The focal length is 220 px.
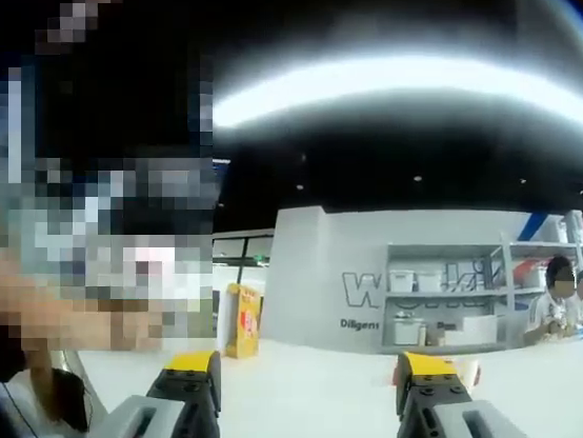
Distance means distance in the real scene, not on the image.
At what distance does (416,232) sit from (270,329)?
2.42 metres

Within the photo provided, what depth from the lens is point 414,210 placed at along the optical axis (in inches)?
113.05

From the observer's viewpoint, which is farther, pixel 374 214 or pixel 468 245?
pixel 374 214

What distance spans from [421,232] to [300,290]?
1866 mm

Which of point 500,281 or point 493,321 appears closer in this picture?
point 493,321

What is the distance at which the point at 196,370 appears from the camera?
8.0 cm

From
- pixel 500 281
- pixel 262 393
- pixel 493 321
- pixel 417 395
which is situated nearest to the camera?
pixel 417 395

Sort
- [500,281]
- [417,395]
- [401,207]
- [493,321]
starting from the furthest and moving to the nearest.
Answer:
1. [401,207]
2. [500,281]
3. [493,321]
4. [417,395]

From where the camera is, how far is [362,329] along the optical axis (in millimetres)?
2319

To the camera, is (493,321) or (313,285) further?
(313,285)

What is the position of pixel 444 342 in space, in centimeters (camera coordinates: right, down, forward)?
(156.1, 122.4, 160.0)

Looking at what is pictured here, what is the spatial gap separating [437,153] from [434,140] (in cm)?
20.7

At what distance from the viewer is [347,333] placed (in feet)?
7.75

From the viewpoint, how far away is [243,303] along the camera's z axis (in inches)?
27.71

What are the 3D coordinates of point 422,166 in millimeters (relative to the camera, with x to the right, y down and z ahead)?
(1710, -751, 2532)

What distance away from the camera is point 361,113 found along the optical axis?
2.21 metres

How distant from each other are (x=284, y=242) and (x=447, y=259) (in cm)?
239.4

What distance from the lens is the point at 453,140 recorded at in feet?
6.65

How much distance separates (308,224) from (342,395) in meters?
3.08

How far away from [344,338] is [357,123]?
8.428ft

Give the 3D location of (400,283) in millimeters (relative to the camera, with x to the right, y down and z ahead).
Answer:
(1230, 711, 2214)

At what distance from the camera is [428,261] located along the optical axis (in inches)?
97.20

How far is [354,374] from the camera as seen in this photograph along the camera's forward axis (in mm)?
498
